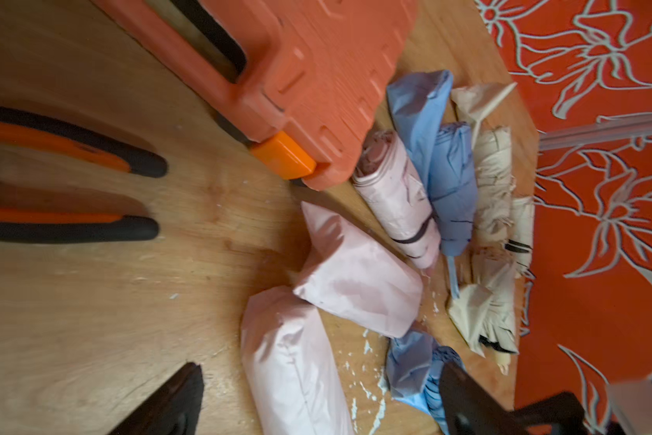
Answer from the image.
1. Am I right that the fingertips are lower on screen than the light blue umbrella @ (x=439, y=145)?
Yes
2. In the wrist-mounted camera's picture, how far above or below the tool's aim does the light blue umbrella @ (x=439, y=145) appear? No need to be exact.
3 centimeters up
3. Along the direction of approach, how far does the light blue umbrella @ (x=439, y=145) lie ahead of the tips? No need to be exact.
26 centimeters
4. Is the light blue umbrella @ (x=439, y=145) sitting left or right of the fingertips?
Right
